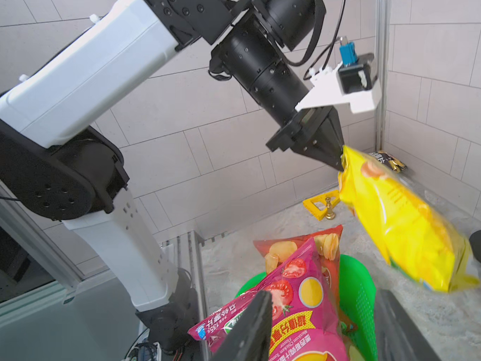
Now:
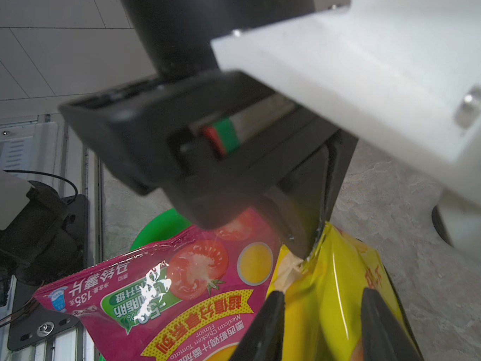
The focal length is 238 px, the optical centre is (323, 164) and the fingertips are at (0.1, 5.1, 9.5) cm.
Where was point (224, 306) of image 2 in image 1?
[295, 324]
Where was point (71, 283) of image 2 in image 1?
[206, 321]
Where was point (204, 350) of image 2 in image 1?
[286, 357]
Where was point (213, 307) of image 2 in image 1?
[288, 325]
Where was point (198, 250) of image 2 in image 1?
[274, 287]
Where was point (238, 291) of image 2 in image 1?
[302, 312]
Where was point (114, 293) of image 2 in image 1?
[230, 321]
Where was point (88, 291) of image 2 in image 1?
[216, 322]
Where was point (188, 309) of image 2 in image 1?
[272, 327]
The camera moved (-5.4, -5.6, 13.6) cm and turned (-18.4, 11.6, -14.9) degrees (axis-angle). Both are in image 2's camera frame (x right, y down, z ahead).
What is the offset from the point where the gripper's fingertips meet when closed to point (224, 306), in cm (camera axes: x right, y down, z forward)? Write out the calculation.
In image 1: (295, 324)
Lens distortion: small
Corrected for the turn = (295, 324) rotated by (18.4, -11.6, 14.9) degrees = (224, 219)
Disparity in y = 219 - 306 = -87 px
Pixels from centre = 219 - 164 = 55 px
Depth = (focal length * move down - pixels from centre * move ahead) / disparity = (238 * (-5.6) - 55 * 13.6) / (-87) = (-1332.8 - 748) / (-87) = -2080.8 / (-87) = 23.9 cm
Right of the camera ≈ -9.9 cm
Down from the camera ≈ 13.3 cm
Offset = (right, down, depth) - fingertips = (-9.9, 13.3, 23.9) - (0.1, 5.1, 9.5) = (-10.0, 8.2, 14.4) cm
Would closing now pinch that exact spot? no
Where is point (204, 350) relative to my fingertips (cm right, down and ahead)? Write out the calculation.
In image 1: (286, 357)
Lens distortion: small
Corrected for the turn = (286, 357) rotated by (18.4, -11.6, 14.9) degrees = (210, 243)
Disparity in y = 243 - 350 = -107 px
Pixels from centre = 243 - 164 = 79 px
Depth = (focal length * move down - pixels from centre * move ahead) / disparity = (238 * (-5.6) - 79 * 13.6) / (-107) = (-1332.8 - 1074.4) / (-107) = -2407.2 / (-107) = 22.5 cm
Right of the camera ≈ -11.2 cm
Down from the camera ≈ 16.4 cm
Offset = (right, down, depth) - fingertips = (-11.2, 16.4, 22.5) - (0.1, 5.1, 9.5) = (-11.3, 11.3, 13.0) cm
Would closing now pinch that exact spot? no
